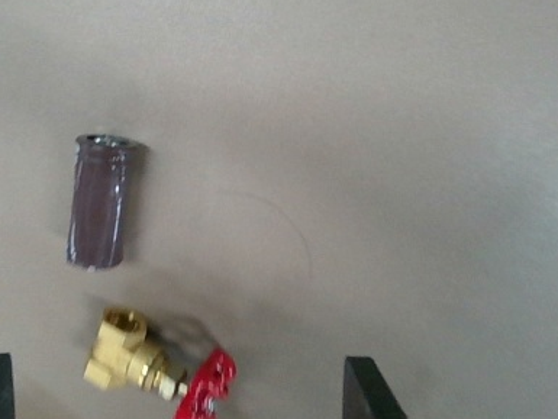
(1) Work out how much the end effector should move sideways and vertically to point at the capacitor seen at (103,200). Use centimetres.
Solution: Left: 4.1cm, up: 4.1cm
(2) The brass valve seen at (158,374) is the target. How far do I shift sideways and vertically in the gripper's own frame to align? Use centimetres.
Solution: Left: 1.7cm, down: 4.8cm
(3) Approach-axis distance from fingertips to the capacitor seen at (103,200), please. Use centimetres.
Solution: Around 10.4cm
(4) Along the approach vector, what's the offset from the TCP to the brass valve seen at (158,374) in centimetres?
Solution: Around 11.3cm
